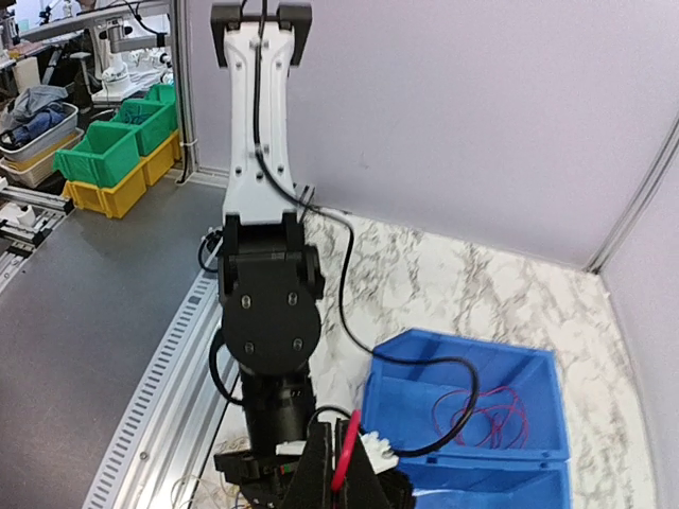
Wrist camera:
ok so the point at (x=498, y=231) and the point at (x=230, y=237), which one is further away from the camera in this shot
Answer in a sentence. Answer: Depth comparison of the point at (x=498, y=231) and the point at (x=230, y=237): the farther is the point at (x=498, y=231).
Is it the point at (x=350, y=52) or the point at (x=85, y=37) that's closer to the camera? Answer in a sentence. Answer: Between the point at (x=350, y=52) and the point at (x=85, y=37), the one closer to the camera is the point at (x=350, y=52).
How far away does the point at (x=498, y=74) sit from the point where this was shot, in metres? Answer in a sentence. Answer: From the lens, the point at (x=498, y=74) is about 0.559 m away.
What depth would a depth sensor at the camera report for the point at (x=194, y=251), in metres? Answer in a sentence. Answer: The point at (x=194, y=251) appears at a camera distance of 0.625 m.
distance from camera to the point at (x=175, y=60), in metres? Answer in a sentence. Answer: By my estimate, the point at (x=175, y=60) is 0.624 m from the camera.
